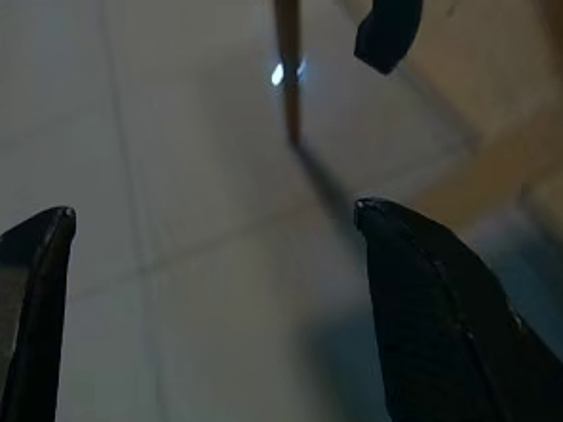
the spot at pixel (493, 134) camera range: 11.5 inches
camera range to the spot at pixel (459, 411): 3.2 inches
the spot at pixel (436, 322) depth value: 3.4 inches
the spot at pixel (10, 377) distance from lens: 2.9 inches
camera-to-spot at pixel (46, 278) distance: 3.4 inches
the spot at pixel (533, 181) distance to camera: 10.6 inches
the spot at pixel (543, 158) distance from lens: 10.9 inches
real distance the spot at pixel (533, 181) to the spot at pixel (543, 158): 0.5 inches
